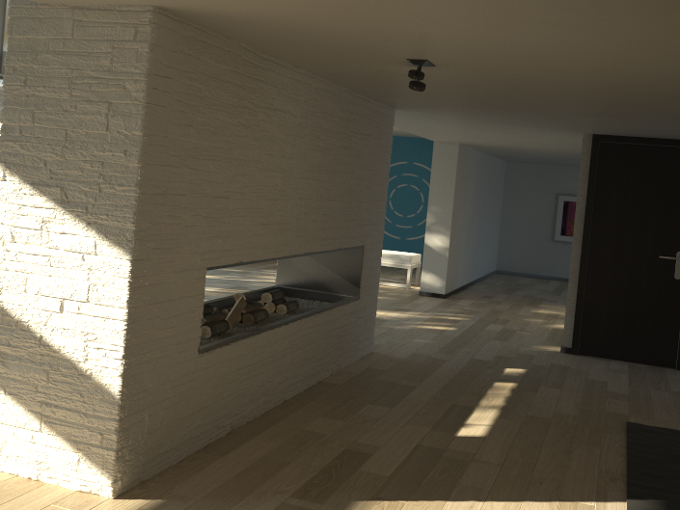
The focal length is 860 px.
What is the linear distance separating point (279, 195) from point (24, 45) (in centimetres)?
165

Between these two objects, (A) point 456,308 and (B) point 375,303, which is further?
(A) point 456,308

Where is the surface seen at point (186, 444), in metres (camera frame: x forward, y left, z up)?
(3.98, 0.71, -0.88)

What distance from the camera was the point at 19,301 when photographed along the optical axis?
11.5 ft

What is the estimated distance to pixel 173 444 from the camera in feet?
12.6

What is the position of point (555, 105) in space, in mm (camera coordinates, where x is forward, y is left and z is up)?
(5555, -1393, 971)

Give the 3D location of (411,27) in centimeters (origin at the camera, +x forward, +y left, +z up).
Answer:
(327, -28, 88)

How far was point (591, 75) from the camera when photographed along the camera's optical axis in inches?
163

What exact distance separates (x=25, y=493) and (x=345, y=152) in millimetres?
3113

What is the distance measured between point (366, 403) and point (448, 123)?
11.0 feet

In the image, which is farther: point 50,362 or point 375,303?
point 375,303

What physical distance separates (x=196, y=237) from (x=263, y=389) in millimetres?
1302

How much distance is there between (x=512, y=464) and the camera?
4.40 metres

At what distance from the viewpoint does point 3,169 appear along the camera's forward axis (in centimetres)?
351

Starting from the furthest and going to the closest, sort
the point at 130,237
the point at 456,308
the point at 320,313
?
the point at 456,308 > the point at 320,313 > the point at 130,237

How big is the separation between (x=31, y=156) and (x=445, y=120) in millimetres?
4664

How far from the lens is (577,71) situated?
159 inches

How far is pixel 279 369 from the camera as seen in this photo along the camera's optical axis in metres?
5.00

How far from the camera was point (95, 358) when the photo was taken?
3406mm

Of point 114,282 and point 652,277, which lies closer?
point 114,282

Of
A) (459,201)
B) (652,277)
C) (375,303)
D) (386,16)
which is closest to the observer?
(386,16)

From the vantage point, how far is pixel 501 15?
293 cm

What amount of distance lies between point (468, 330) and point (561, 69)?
4.77 m
